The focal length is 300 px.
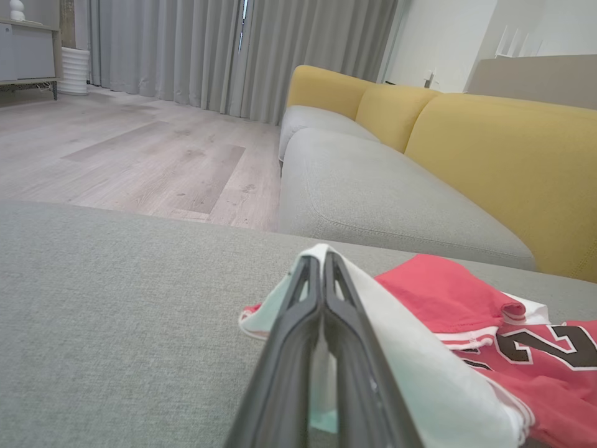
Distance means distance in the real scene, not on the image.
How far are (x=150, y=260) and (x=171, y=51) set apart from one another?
141.72 inches

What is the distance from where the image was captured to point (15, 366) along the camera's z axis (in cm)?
17.2

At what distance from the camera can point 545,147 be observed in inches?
29.19

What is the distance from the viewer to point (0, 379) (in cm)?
16.4

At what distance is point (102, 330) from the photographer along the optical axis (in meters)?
0.205

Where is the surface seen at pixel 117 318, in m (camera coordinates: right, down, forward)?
(-0.127, 0.066, 0.217)

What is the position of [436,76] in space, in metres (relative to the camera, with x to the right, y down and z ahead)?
(0.931, -0.995, 2.009)

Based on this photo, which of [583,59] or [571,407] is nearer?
[571,407]

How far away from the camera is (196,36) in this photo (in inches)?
123.49

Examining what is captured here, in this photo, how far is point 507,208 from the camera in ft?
2.675

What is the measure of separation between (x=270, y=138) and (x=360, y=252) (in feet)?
8.266

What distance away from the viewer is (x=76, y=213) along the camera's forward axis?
36.3 cm

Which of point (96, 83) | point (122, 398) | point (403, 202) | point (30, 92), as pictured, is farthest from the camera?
point (96, 83)

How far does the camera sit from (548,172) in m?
0.713

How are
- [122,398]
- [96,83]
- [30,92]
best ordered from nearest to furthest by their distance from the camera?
[122,398] < [30,92] < [96,83]

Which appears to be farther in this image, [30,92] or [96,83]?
[96,83]

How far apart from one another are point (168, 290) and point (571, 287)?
56.9 cm

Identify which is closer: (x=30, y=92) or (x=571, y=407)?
(x=571, y=407)

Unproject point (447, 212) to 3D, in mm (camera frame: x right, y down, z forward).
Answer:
(351, -27, 693)

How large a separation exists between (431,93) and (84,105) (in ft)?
8.093

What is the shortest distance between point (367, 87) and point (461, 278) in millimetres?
2581

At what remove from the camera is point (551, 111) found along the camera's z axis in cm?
79.1

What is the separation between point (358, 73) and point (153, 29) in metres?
2.111
